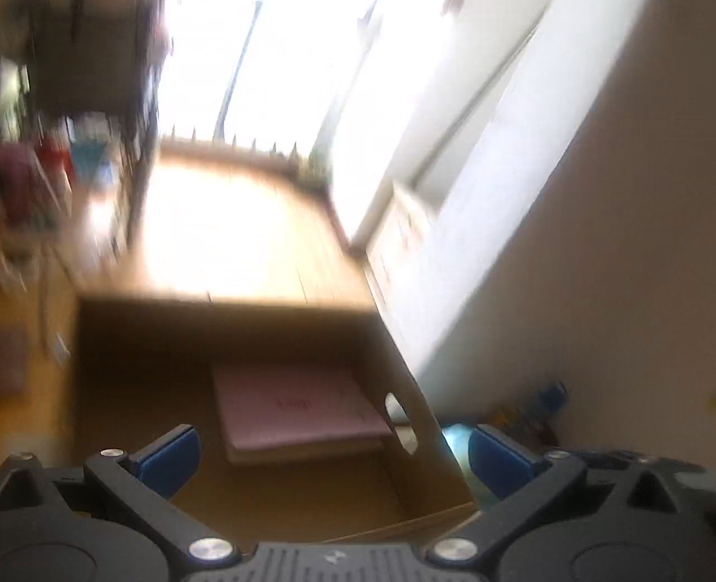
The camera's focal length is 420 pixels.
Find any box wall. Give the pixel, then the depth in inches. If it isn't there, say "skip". 430,448, 16.9 inches
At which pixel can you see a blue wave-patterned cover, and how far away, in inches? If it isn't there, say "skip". skip
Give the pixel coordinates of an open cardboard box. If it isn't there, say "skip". 136,353
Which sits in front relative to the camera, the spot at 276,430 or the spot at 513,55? spot at 276,430
